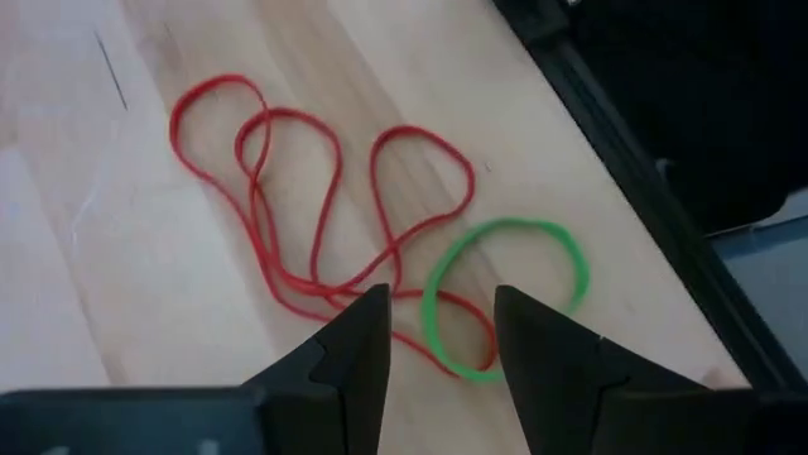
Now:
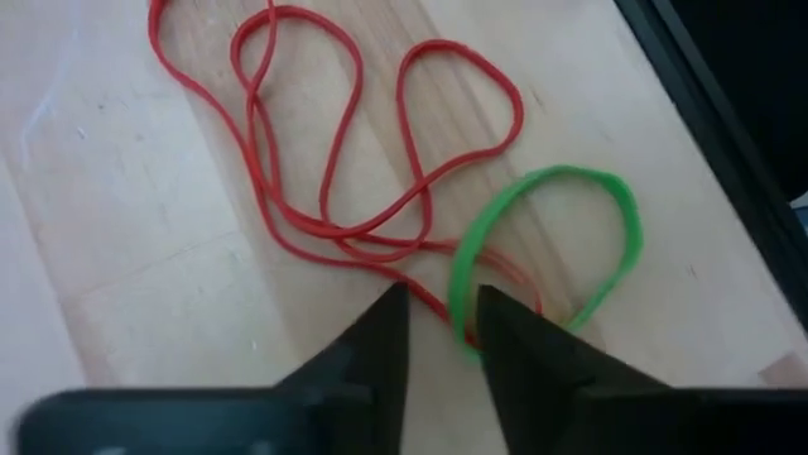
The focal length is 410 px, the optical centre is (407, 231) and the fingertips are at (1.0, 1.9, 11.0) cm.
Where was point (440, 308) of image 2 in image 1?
[417, 344]
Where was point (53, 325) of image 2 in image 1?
[98, 375]
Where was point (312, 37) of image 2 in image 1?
[300, 130]
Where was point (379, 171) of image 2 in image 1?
[357, 238]
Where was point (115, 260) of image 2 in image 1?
[146, 322]
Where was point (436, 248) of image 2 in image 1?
[408, 295]
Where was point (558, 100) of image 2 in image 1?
[504, 167]
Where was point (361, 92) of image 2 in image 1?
[341, 172]
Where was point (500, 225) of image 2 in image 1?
[459, 270]
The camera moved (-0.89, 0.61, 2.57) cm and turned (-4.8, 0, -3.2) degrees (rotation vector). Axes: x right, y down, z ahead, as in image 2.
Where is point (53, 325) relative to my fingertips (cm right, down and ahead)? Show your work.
In image 1: (98, 375)
Lens distortion: small
With the camera's turn undone = (98, 375) rotated by (4.8, 0, 3.2) degrees = (99, 321)
Shift in x = 99 - 53 = 46 px
Pixels from centre = 99 - 407 = -308 px
Depth = (focal length × move right - pixels from centre × move ahead) / shift = (410 × (-0.89) - (-308) × 2.57) / 46 = (-364.9 - (-791.56)) / 46 = 426.66 / 46 = 9.3 cm
Right of the camera = (x - centre x) × depth / focal length = (53 - 407) × 9.3 / 410 = -8.0 cm
Down from the camera = (y - centre y) × depth / focal length = (325 - 231) × 9.3 / 410 = 2.1 cm
Offset = (right, down, depth) - fingertips = (-8.0, 2.1, 9.3) - (1.0, 1.9, 11.0) = (-9.0, 0.2, -1.7) cm
Would the fingertips close on that exact spot? no
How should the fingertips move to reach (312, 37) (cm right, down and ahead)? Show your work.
In image 1: (300, 130)
Lens distortion: small
With the camera's turn undone = (300, 130) rotated by (4.8, 0, 3.2) degrees = (304, 87)
Shift in y = 87 - 37 = 50 px
Pixels from centre = 87 - 231 = -144 px
Depth = (focal length × move down - pixels from centre × move ahead) / shift = (410 × 0.61 - (-144) × 2.57) / 50 = (250.1 - (-370.08)) / 50 = 620.18 / 50 = 12.4 cm
Right of the camera = (x - centre x) × depth / focal length = (312 - 407) × 12.4 / 410 = -2.9 cm
Down from the camera = (y - centre y) × depth / focal length = (37 - 231) × 12.4 / 410 = -5.9 cm
Offset = (right, down, depth) - fingertips = (-2.9, -5.9, 12.4) - (1.0, 1.9, 11.0) = (-3.9, -7.8, 1.4) cm
Would the fingertips close on that exact spot? no
